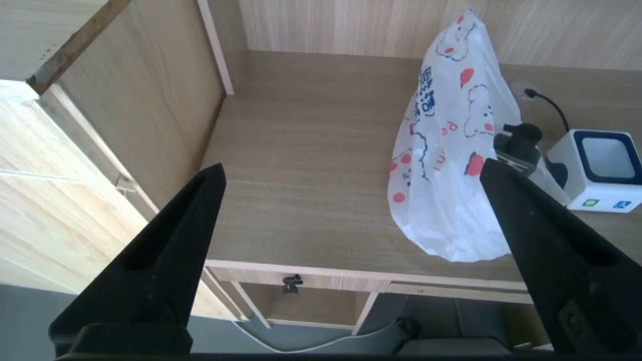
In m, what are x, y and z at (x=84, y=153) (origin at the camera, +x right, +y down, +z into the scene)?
(-0.242, -0.035, 0.345)

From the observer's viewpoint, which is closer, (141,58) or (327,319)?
(141,58)

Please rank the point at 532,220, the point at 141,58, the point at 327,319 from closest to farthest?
the point at 532,220, the point at 141,58, the point at 327,319

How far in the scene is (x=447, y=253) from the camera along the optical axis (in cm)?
42.9

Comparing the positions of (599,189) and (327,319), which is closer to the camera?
(599,189)

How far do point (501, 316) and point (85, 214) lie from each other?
118.4cm

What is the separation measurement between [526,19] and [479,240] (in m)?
0.47

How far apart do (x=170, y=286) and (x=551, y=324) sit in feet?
0.34

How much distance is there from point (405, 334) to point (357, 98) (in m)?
0.79

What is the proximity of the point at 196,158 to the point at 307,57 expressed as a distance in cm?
32.5

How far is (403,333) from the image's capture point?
41.99 inches

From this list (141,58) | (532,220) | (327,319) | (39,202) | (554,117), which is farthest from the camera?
(327,319)

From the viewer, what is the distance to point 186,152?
1.735ft

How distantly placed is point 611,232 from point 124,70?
2.247ft

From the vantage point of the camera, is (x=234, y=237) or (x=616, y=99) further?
(x=616, y=99)

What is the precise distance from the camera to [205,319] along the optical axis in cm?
108.6

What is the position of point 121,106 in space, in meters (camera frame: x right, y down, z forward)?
(-0.221, -0.090, 0.374)

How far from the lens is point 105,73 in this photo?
1.134 ft

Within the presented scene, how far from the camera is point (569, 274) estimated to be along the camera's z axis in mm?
84

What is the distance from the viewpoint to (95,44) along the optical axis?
1.073 feet

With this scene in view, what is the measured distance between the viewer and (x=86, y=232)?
53.5cm

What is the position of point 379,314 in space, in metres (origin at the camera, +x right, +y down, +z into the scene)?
(0.198, 0.416, 1.097)

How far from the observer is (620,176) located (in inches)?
18.72
